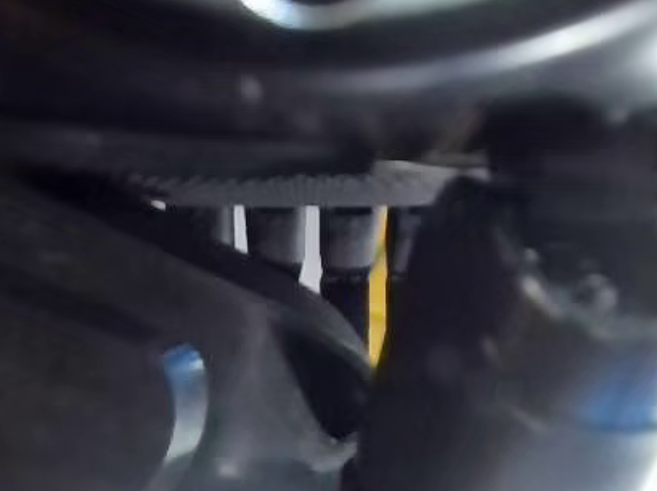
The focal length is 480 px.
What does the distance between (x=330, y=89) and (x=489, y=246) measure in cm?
2.2

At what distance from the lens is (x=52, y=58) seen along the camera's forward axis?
47 mm

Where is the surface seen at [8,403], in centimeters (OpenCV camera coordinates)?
(-4.2, 2.1, 5.9)

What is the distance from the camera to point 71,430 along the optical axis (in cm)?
6.1

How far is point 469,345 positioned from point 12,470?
0.060 m

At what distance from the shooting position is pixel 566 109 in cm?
4.8

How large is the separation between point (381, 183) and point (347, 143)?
24 millimetres

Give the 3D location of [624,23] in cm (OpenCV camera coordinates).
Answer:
(2.5, -1.9, 4.4)

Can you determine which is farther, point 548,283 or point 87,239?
point 87,239

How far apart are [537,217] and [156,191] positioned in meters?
0.054

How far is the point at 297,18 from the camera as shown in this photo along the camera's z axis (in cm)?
4.6

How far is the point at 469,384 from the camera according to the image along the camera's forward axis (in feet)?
0.161

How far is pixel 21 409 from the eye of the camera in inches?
2.33

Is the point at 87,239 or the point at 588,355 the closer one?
the point at 588,355

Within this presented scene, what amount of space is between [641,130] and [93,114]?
5.5cm

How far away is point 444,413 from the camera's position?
5.1 cm

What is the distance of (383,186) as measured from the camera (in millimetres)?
76

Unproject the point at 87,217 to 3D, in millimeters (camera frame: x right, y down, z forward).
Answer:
(-33, -4, 65)

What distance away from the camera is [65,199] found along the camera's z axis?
64 millimetres
